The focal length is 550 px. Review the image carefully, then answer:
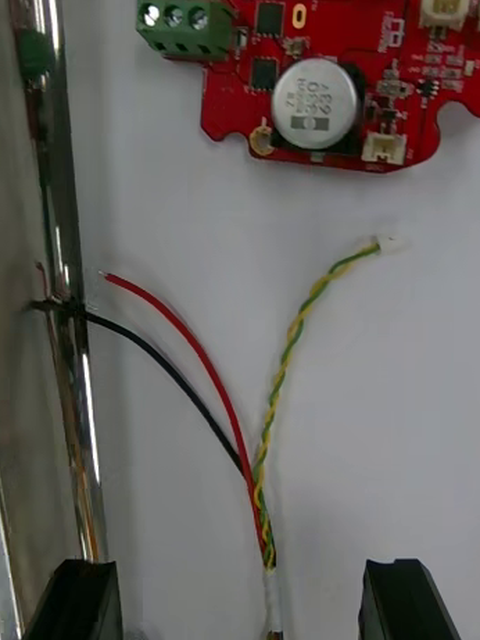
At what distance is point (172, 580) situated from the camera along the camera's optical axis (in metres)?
0.17

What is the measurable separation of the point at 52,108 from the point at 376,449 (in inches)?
4.64

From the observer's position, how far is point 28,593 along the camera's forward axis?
0.14m

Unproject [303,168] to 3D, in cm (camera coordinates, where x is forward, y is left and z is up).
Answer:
(12.6, -1.5, 3.5)

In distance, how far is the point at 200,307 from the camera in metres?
0.14

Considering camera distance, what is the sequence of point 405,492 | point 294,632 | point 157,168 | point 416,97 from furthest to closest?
point 294,632, point 405,492, point 157,168, point 416,97

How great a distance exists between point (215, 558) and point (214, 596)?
0.58 inches

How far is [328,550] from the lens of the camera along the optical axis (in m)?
0.16

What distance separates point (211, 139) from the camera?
12.3 cm

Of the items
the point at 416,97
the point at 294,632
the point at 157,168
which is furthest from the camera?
the point at 294,632

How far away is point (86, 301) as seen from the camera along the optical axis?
5.59 inches

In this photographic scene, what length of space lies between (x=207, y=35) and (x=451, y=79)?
0.05 metres

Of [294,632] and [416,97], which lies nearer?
[416,97]

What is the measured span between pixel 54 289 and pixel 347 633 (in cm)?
13.7

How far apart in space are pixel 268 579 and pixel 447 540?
0.05 metres

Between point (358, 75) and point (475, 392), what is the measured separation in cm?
8.3

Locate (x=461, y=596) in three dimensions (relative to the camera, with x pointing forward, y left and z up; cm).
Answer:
(16.3, -6.6, -8.2)

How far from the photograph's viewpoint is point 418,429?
0.15 meters

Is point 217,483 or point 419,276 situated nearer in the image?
point 419,276

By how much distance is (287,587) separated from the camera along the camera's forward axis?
167 millimetres

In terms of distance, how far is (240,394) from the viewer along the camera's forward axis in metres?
0.15

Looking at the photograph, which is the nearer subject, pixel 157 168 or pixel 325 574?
pixel 157 168

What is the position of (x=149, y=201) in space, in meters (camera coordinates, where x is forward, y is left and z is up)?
(0.132, 0.022, 0.029)
